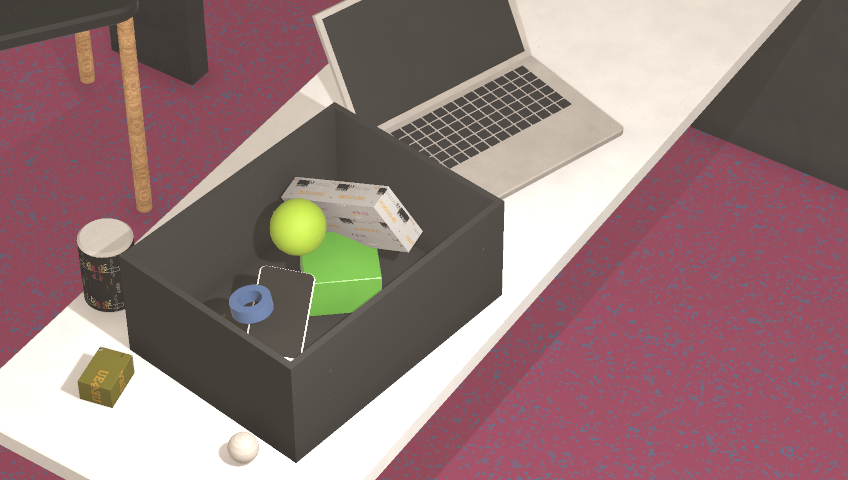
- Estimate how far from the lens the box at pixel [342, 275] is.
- 3.34 m
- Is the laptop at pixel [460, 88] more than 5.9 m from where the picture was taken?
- no
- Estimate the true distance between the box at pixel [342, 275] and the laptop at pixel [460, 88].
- 0.47 m
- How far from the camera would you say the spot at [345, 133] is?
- 3.43 m
